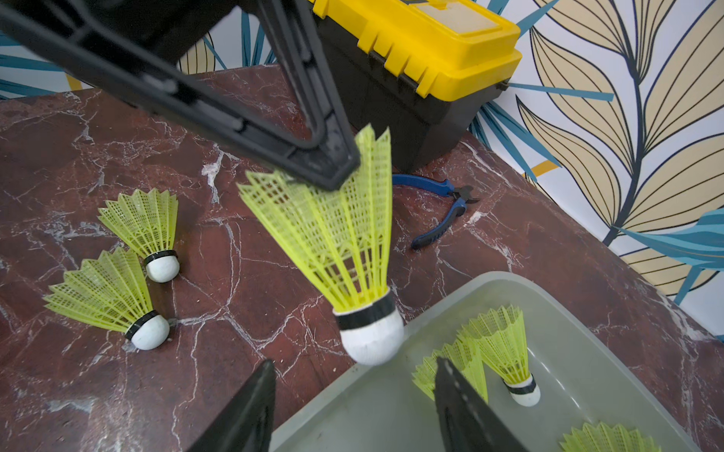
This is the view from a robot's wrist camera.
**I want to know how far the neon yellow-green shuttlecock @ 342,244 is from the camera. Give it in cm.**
9.3 cm or so.

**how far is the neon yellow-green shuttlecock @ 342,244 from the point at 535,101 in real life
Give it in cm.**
50.8 cm or so.

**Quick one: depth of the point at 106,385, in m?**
Estimated at 0.201 m.

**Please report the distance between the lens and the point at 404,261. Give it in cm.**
It's 32.3 cm away.

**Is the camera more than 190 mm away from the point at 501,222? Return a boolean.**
true

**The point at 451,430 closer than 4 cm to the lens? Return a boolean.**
false

